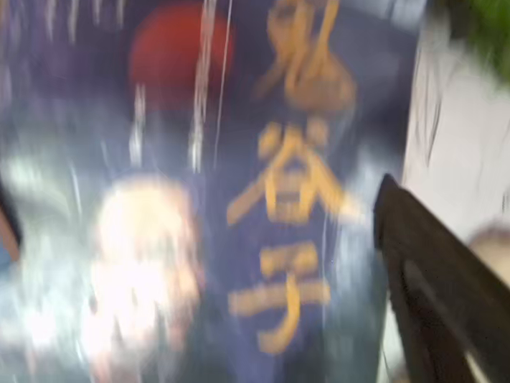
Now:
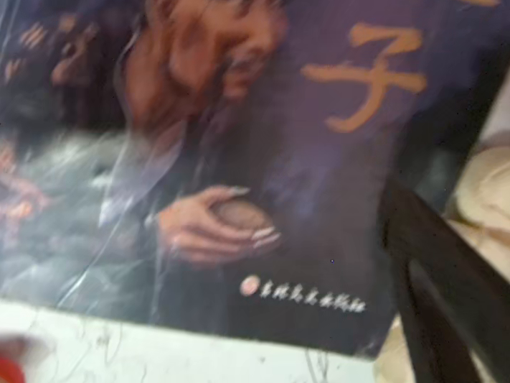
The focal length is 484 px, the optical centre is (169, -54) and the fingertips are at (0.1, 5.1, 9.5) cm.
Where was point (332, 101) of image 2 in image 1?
[258, 323]
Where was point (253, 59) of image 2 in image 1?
[184, 305]
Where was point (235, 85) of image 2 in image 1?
[174, 331]
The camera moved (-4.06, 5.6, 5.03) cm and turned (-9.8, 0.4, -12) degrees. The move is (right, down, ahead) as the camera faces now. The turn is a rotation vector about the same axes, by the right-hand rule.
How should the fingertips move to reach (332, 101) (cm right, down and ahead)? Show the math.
In image 1: (258, 323)
Lens distortion: small
Corrected for the turn = (258, 323) rotated by (9.8, -0.4, 12) degrees = (182, 213)
Shift in x = 182 − 332 = -150 px
Pixels from centre = 182 − 169 = 13 px
Depth = (focal length × move right − pixels from centre × move ahead) / shift = (484 × (-4.06) − 13 × 5.03) / (-150) = (-1965.04 − 65.39) / (-150) = -2030.43 / (-150) = 13.5 cm
Right of the camera ≈ 4.6 cm
Down from the camera ≈ 4.1 cm
From the fingertips = (right, down, depth) − fingertips = (4.6, 4.1, 13.5) − (0.1, 5.1, 9.5) = (4.5, -1.0, 4.0) cm
Between the fingers? no
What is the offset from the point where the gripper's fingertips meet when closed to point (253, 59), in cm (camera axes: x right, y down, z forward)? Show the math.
In image 1: (184, 305)
Lens distortion: small
Corrected for the turn = (184, 305) rotated by (9.8, -0.4, 12) degrees = (120, 186)
Shift in x = 120 − 253 = -133 px
Pixels from centre = 120 − 169 = -49 px
Depth = (focal length × move right − pixels from centre × move ahead) / shift = (484 × (-4.06) − (-49) × 5.03) / (-133) = (-1965.04 − (-246.47)) / (-133) = -1718.57 / (-133) = 12.9 cm
Right of the camera ≈ 2.3 cm
Down from the camera ≈ 2.8 cm
From the fingertips = (right, down, depth) − fingertips = (2.3, 2.8, 12.9) − (0.1, 5.1, 9.5) = (2.2, -2.3, 3.4) cm
Between the fingers? no
